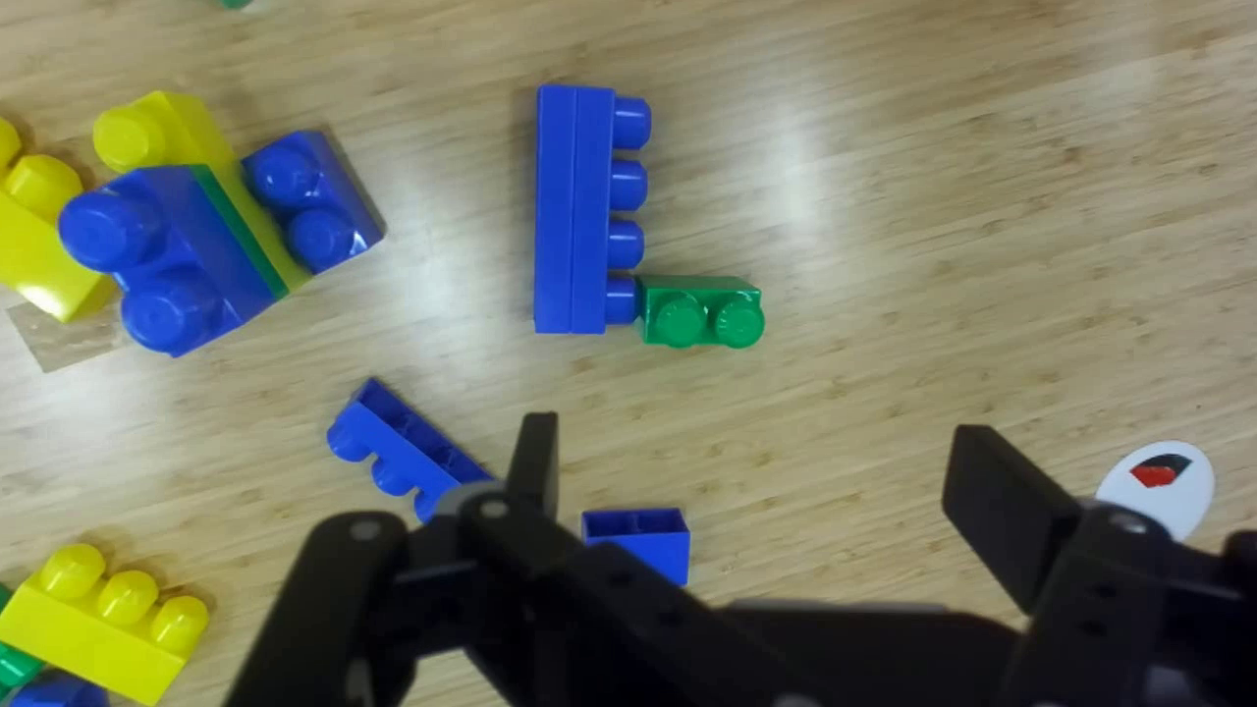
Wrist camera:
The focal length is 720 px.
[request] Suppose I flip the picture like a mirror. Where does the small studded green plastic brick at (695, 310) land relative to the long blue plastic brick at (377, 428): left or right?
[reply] left
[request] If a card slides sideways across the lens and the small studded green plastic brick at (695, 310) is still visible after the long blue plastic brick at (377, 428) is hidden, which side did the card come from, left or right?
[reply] left
